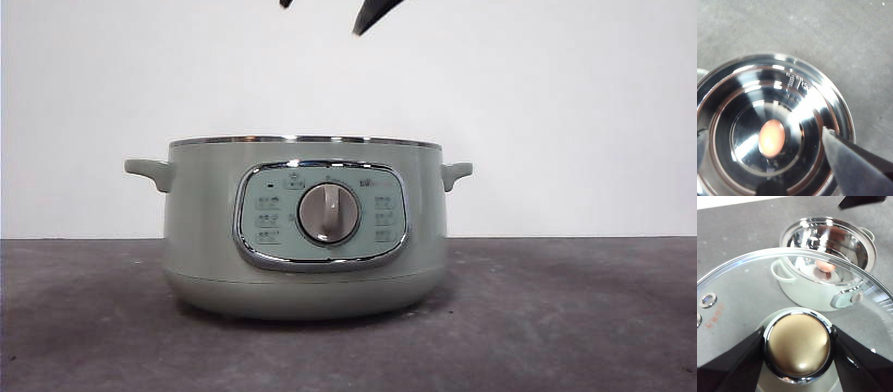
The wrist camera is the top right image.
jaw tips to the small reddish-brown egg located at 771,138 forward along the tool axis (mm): 163
